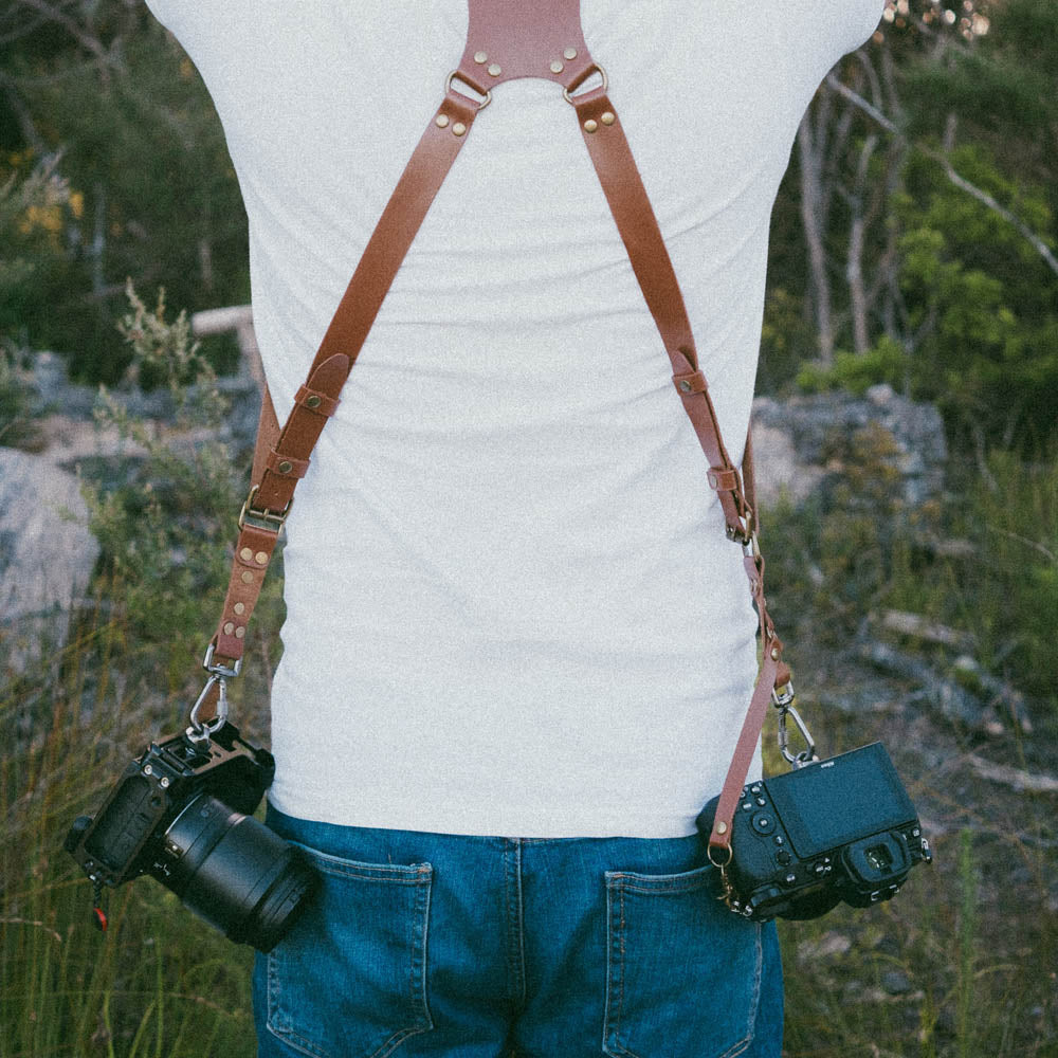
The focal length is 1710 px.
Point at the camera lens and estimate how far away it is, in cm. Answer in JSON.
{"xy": [235, 872], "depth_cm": 99.3}
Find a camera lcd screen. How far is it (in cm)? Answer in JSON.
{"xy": [840, 800], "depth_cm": 102.7}
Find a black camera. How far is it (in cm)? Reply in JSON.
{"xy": [199, 836], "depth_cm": 103.6}
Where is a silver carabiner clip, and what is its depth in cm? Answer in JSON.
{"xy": [801, 726], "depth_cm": 103.2}
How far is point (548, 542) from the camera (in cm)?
94.2
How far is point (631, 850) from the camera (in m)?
0.953
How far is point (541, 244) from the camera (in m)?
0.926
